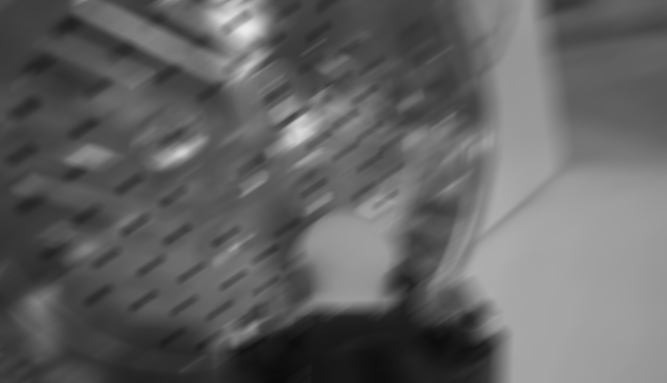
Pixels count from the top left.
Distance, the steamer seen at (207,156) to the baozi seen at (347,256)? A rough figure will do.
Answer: Approx. 11 centimetres
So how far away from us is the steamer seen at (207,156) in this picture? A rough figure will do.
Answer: Approx. 22 centimetres
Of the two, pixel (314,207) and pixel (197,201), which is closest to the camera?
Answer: Pixel (197,201)
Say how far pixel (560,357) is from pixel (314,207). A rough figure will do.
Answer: Approx. 35 centimetres
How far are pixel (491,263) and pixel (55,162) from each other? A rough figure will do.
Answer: Approx. 55 centimetres
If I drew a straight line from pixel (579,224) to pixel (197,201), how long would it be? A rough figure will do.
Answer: Approx. 58 centimetres
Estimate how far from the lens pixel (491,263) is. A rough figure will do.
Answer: Approx. 54 centimetres
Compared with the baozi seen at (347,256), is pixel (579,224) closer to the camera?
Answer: No
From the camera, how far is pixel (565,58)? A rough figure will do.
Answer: Approx. 110 centimetres
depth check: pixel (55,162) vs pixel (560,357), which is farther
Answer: Pixel (560,357)
